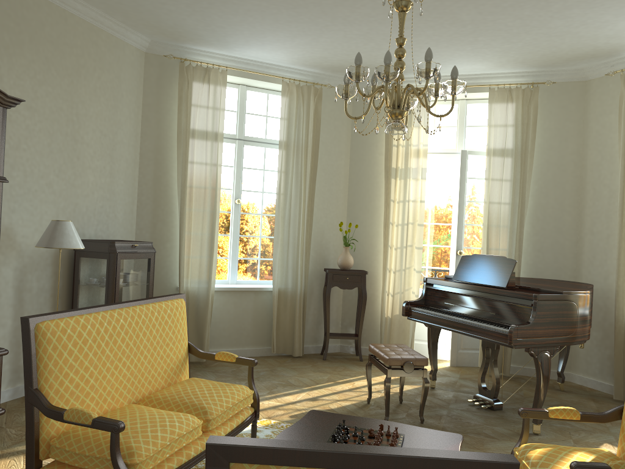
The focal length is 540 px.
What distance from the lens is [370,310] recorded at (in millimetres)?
7094

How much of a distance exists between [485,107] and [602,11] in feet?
7.59

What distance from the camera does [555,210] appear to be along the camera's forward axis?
20.9 feet

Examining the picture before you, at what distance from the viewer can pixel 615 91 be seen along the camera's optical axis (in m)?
5.94

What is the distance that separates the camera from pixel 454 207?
7.05 meters

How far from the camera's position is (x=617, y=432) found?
4.61 meters

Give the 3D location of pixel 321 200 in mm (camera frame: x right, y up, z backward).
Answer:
(115, 442, -7059)

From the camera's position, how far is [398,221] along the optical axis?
22.3 feet

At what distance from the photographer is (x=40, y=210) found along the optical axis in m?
4.83

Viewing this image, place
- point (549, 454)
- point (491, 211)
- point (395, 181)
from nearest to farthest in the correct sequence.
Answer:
point (549, 454) < point (491, 211) < point (395, 181)

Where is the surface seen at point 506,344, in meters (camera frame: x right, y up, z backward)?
(1.56, -0.88, -4.34)

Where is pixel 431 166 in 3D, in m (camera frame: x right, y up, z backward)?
(1.58, 0.90, -7.16)

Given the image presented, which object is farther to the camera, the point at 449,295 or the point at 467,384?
the point at 467,384

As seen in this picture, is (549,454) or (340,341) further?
(340,341)

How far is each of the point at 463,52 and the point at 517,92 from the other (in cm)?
98

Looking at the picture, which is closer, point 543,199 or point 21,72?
point 21,72

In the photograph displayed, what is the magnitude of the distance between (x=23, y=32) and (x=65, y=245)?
6.13ft

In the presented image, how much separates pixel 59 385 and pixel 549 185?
5676mm

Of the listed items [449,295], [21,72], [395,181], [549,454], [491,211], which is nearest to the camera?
[549,454]

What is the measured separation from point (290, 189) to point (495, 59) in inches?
109

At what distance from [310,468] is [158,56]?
585 centimetres

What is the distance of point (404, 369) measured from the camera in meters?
4.48

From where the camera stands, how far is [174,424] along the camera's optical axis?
8.82 ft
